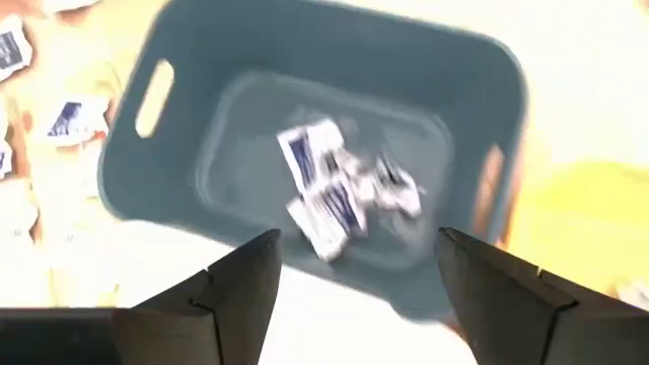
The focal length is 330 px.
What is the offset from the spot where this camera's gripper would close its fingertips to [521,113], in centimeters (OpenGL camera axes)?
(8.2, 5.2, -4.4)

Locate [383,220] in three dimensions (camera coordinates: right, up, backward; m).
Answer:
(0.043, -0.027, -0.244)

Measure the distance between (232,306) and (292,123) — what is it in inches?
7.69

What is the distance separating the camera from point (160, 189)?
20.7 cm

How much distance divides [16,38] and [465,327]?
15.98 inches

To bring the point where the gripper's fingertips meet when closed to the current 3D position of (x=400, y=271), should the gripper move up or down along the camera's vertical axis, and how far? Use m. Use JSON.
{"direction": "down", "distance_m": 0.043}

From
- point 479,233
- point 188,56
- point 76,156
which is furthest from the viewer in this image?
point 76,156

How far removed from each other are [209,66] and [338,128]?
0.328 ft

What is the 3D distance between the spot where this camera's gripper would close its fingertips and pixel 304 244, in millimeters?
137

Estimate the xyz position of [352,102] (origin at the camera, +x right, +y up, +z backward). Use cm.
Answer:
(2.0, 6.0, -24.4)

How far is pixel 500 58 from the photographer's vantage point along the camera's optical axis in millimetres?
162

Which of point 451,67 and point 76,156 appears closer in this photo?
point 451,67

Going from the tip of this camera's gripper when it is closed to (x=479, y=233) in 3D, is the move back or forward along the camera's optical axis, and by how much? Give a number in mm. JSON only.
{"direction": "forward", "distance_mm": 50}

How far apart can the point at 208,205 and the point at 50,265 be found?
5.40 inches

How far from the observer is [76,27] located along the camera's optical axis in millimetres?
290

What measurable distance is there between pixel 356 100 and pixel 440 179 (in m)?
0.084

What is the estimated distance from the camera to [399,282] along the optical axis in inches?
8.39

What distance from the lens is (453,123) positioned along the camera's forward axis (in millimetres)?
226

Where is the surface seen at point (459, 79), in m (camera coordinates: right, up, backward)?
(0.079, 0.062, -0.192)

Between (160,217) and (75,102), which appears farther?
(75,102)

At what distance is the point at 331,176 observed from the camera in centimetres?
23.5

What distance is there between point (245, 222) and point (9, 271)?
19.5 centimetres

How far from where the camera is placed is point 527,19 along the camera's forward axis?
24.2cm

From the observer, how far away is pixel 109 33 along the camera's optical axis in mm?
287

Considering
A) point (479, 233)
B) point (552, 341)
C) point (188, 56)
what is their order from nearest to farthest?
point (552, 341) → point (479, 233) → point (188, 56)

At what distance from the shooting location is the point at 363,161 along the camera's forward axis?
9.38 inches
